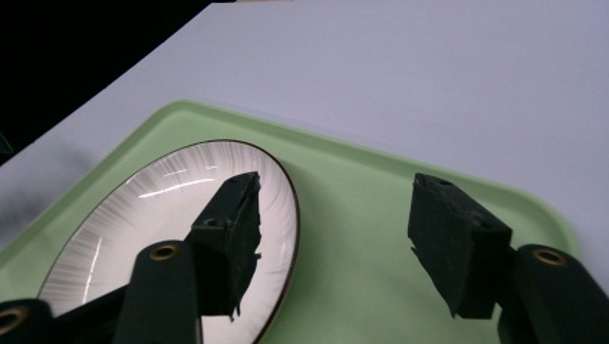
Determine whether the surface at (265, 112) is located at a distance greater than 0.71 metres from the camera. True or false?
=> false
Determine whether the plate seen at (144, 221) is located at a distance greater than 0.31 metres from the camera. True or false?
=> false
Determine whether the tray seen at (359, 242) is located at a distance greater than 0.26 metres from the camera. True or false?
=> false
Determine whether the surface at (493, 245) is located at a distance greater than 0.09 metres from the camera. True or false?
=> false
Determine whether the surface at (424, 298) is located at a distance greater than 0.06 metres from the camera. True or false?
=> true
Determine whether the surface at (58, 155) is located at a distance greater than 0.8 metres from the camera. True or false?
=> false
